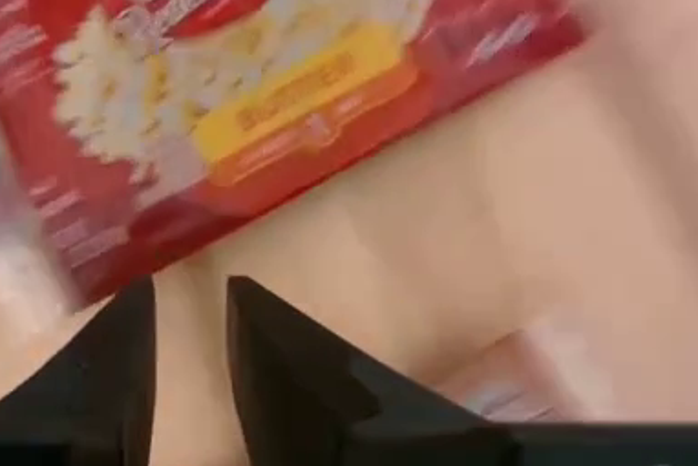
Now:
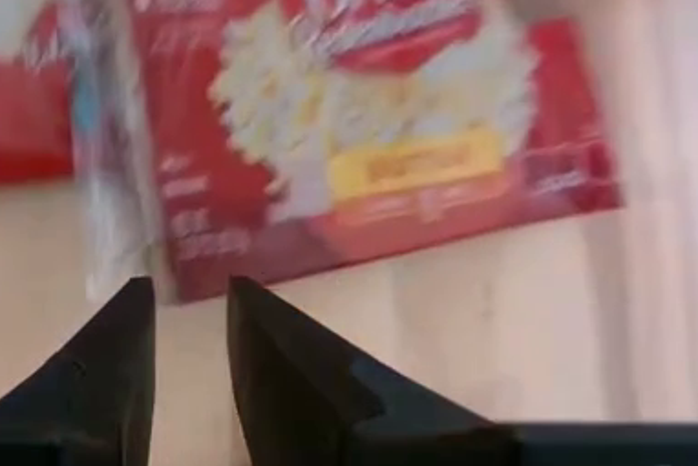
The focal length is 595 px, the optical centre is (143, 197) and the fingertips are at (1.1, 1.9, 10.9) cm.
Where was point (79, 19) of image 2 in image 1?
out of view
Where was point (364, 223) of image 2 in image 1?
[248, 175]
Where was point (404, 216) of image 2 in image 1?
[293, 152]
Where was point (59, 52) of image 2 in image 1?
out of view
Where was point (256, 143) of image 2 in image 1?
[111, 142]
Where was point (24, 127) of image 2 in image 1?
out of view
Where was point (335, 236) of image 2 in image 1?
[219, 198]
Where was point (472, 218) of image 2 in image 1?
[387, 122]
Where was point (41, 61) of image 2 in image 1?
out of view
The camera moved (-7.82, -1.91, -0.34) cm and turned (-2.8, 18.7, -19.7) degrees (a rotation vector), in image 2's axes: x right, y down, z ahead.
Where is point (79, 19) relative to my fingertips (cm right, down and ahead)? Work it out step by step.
Same point in image 1: out of view, so can't triangulate
Estimated depth ≈ 16.0 cm
Right of the camera = (x - centre x) · depth / focal length = (79 - 143) · 16.0 / 595 = -1.7 cm
Down from the camera = (y - centre y) · depth / focal length = (19 - 197) · 16.0 / 595 = -4.8 cm
Offset = (right, down, depth) - fingertips = (-1.7, -4.8, 16.0) - (1.1, 1.9, 10.9) = (-2.8, -6.7, 5.1) cm
Between the fingers? no
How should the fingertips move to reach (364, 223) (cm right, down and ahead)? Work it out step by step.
Same point in image 1: (248, 175)
Lens distortion: small
With the camera's turn undone = (248, 175) rotated by (2.8, -18.7, 19.7) degrees = (62, 150)
Parallax in x = 62 - 364 = -302 px
Pixels from centre = 62 - 143 = -81 px
Depth = (focal length · move right - pixels from centre · move ahead) / parallax = (595 · (-7.82) - (-81) · (-0.34)) / (-302) = (-4652.9 - 27.54) / (-302) = -4680.44 / (-302) = 15.5 cm
Right of the camera = (x - centre x) · depth / focal length = (364 - 143) · 15.5 / 595 = 5.8 cm
Down from the camera = (y - centre y) · depth / focal length = (223 - 197) · 15.5 / 595 = 0.7 cm
Offset = (right, down, depth) - fingertips = (5.8, 0.7, 15.5) - (1.1, 1.9, 10.9) = (4.7, -1.2, 4.6) cm
Between the fingers? no
